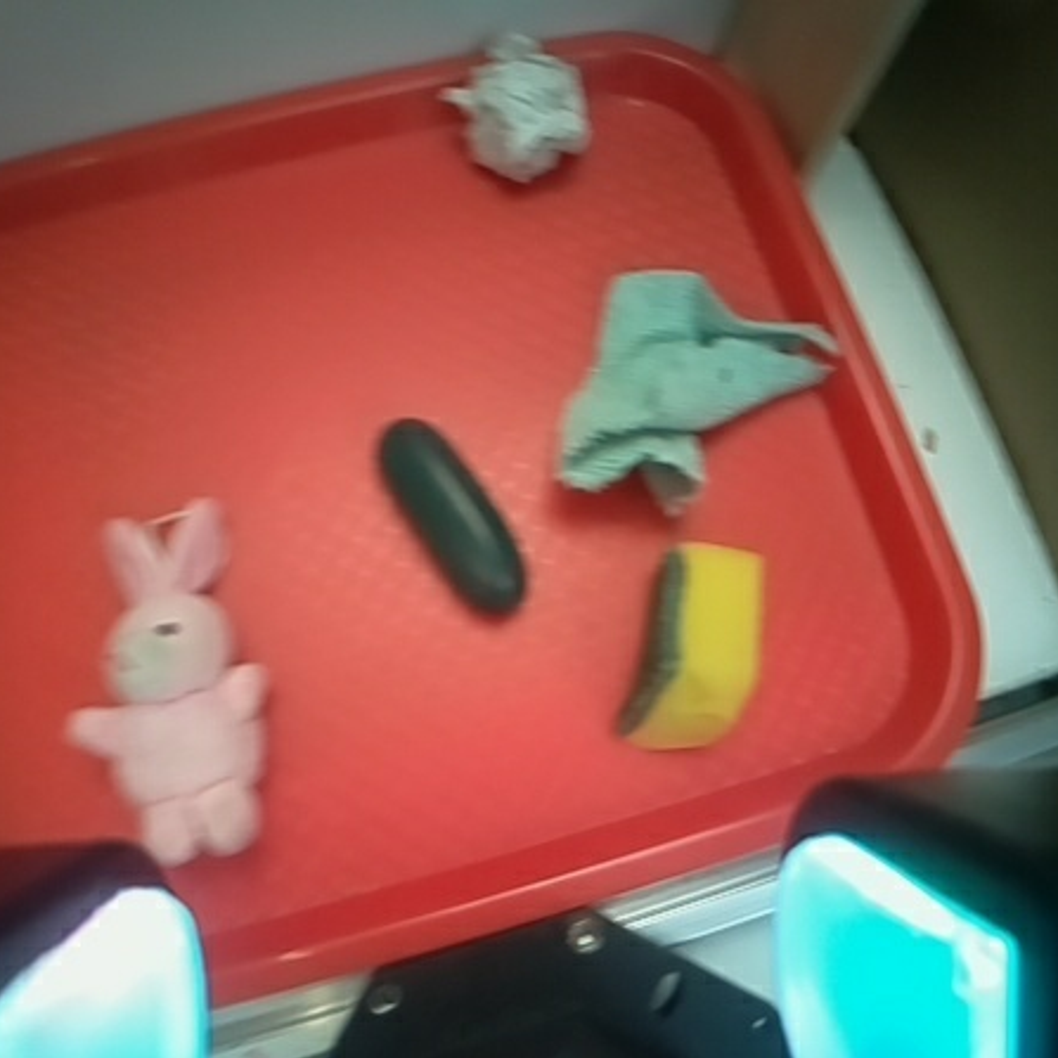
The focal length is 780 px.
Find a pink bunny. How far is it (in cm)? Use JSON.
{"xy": [185, 744], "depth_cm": 21.2}
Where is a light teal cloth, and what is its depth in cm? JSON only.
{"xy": [680, 368], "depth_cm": 24.4}
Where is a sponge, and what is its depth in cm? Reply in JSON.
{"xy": [701, 668], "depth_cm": 21.7}
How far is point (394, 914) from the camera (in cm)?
22.2
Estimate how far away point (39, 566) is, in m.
0.251
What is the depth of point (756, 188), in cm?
28.6
